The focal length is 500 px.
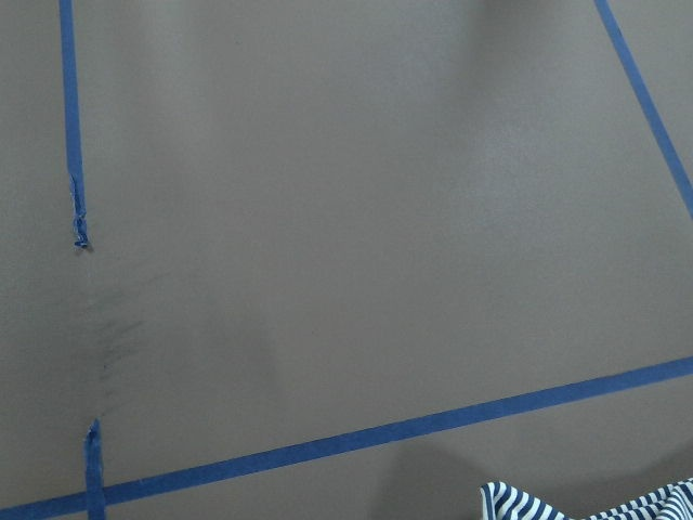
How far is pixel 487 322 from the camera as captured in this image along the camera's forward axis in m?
0.31

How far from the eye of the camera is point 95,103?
0.35 metres

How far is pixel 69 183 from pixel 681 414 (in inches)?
16.12

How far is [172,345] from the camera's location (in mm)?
305

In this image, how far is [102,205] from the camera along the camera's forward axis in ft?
1.09

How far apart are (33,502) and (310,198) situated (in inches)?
9.36

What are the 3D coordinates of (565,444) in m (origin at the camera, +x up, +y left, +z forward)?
(-0.105, -0.126, 0.289)

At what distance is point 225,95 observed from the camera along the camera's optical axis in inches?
14.01

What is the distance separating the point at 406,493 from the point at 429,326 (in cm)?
9.5

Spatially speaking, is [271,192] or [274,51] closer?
[271,192]

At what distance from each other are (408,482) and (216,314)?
0.491ft

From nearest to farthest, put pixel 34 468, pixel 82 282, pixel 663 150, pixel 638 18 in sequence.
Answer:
pixel 34 468 → pixel 82 282 → pixel 663 150 → pixel 638 18

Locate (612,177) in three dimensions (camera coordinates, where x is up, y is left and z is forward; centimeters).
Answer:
(5.8, -17.8, 33.9)

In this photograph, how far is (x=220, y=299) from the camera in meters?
0.31

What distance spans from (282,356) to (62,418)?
0.432 ft

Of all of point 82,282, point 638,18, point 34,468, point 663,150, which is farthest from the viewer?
point 638,18

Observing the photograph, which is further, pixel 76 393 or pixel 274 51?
pixel 274 51

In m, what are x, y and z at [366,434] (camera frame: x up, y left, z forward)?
(-0.099, -0.011, 0.290)

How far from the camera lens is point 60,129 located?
0.35 metres

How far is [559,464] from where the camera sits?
0.29 meters

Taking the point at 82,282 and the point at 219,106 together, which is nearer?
the point at 82,282

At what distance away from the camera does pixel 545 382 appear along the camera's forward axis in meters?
0.30

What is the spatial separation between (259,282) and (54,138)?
0.18 m
